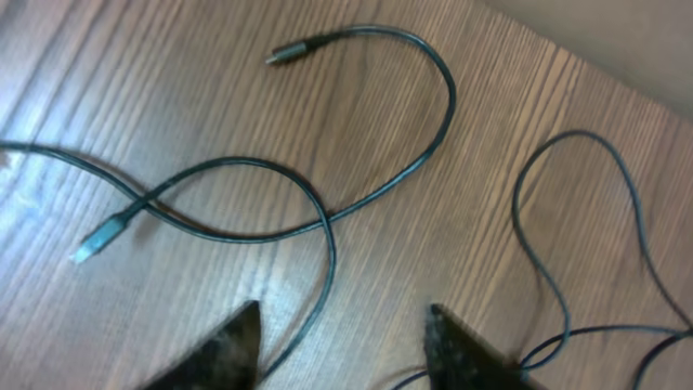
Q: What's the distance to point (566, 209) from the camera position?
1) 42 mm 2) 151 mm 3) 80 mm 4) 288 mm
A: 4
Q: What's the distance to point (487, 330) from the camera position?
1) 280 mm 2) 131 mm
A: 1
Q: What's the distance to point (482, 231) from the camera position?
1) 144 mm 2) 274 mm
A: 2
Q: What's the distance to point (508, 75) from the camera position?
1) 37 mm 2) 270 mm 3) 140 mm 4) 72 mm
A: 2
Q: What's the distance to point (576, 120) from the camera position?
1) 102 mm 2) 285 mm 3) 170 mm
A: 2
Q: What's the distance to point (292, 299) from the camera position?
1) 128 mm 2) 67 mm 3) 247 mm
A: 3
